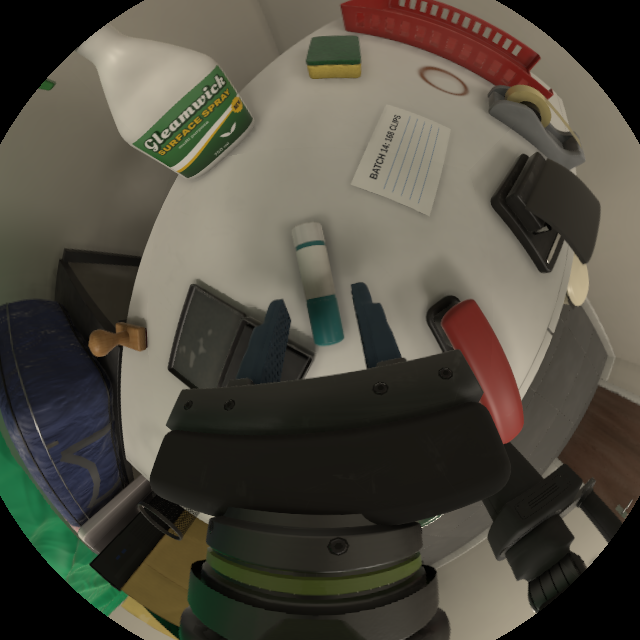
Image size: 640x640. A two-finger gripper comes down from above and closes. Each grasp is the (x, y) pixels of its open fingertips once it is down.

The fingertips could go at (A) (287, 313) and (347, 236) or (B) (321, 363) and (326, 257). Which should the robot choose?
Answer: A

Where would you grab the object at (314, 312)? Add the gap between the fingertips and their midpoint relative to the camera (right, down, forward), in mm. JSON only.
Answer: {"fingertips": [[292, 289], [347, 278]], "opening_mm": 47, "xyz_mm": [0, -30, 180]}

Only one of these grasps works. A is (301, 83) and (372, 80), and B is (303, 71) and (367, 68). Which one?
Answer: B

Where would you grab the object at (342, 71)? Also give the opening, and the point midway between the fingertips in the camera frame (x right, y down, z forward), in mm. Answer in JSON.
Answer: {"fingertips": [[303, 62], [368, 60]], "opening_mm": 86, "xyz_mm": [20, -342, 139]}

